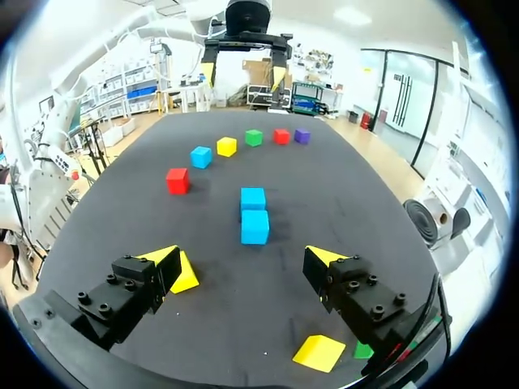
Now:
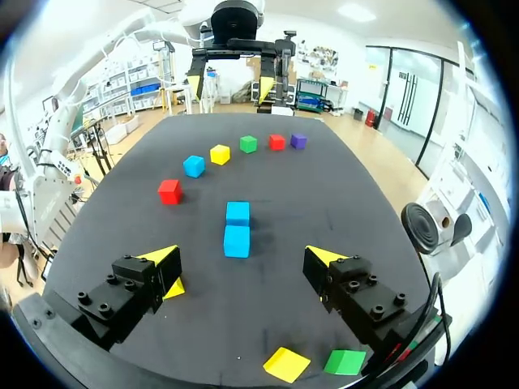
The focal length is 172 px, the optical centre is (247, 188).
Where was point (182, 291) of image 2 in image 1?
[196, 283]
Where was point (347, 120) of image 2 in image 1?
[342, 122]
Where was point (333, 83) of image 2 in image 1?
[328, 86]
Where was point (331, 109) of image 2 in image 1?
[326, 111]
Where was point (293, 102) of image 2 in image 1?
[288, 105]
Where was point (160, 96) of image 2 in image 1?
[156, 99]
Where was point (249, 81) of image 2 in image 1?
[245, 84]
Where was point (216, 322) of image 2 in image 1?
[236, 317]
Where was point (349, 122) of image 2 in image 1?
[345, 125]
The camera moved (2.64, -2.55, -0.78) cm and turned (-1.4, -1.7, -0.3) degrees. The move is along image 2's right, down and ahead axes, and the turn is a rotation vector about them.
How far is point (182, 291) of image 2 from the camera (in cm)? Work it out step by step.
In image 1: (196, 283)
Lens distortion: too large to triangulate
Depth by eye: about 16.0 cm
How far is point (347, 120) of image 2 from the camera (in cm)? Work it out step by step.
In image 1: (342, 122)
Lens distortion: too large to triangulate
Depth by eye: about 343.4 cm
